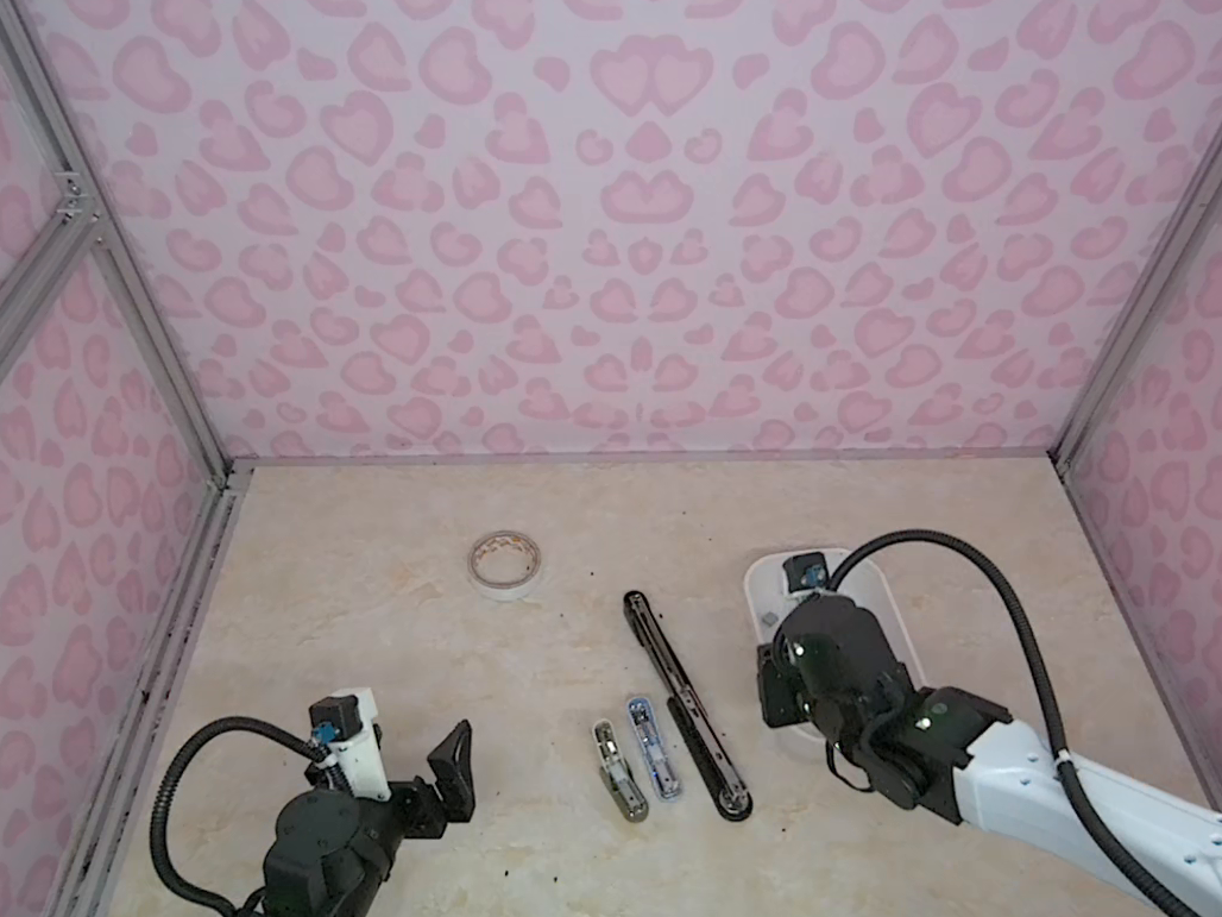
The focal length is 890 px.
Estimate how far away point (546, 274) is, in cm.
105.6
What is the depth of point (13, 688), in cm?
86.7
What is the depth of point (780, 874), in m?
0.875
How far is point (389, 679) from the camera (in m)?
1.028
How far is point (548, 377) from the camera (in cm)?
116.6
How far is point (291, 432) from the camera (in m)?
1.238
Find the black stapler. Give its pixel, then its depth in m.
(705, 746), 0.936 m
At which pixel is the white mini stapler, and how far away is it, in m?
(615, 771), 0.919 m
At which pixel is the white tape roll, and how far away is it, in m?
(503, 565), 1.118 m
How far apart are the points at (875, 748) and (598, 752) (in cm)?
35.8
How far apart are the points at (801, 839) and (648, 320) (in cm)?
62.5
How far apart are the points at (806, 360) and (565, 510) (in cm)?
36.9
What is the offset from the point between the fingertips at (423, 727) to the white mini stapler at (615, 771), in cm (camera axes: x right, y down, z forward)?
17.9, 6.6, 9.6
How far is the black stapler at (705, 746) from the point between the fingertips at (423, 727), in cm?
30.0
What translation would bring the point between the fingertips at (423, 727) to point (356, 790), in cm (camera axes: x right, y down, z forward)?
-3.9, 3.3, -8.9
